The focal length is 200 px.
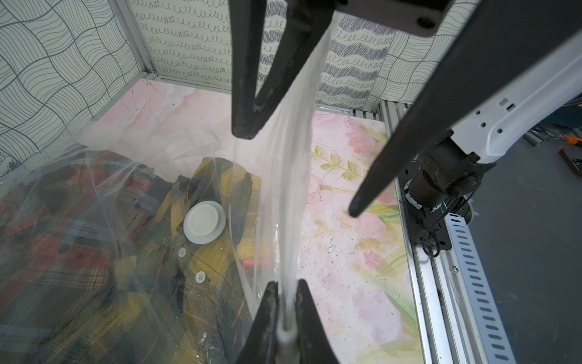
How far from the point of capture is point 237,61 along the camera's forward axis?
74 mm

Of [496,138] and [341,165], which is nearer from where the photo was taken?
[496,138]

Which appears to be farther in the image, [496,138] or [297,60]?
[496,138]

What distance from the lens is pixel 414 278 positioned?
0.341m

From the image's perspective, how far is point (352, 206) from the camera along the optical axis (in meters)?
0.066

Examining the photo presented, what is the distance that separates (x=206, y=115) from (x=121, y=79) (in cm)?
27.9

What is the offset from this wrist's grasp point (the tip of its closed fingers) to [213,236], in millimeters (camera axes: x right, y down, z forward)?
(-97, 22, 170)

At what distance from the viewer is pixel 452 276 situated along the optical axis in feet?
1.130

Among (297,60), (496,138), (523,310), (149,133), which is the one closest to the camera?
(297,60)

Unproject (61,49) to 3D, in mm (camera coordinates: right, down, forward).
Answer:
(-470, -249, 423)

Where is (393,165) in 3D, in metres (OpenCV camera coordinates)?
(0.027, -0.003, 0.052)

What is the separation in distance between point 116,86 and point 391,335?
79.9 centimetres

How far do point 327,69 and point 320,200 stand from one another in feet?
1.187

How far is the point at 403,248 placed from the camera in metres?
0.367

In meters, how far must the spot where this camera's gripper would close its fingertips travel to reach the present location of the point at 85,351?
0.283

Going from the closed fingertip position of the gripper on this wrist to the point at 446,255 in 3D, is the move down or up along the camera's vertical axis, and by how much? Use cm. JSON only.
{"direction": "down", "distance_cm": 8.1}

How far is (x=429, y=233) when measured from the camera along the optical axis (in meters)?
0.375

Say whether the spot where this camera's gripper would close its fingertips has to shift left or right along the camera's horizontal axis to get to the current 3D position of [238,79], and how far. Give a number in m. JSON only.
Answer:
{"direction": "left", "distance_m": 0.019}

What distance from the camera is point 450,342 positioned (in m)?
0.297

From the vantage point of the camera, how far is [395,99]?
1.978 ft

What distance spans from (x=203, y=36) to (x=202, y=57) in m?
0.060

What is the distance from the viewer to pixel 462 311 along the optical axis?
12.47 inches

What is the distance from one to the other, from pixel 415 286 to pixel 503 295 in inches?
5.64

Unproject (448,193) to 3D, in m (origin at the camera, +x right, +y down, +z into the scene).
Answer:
(0.261, 0.026, 0.330)

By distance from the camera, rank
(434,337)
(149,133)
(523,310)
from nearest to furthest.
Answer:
(434,337)
(523,310)
(149,133)

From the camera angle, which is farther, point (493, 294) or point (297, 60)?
point (493, 294)

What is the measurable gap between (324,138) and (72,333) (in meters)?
0.502
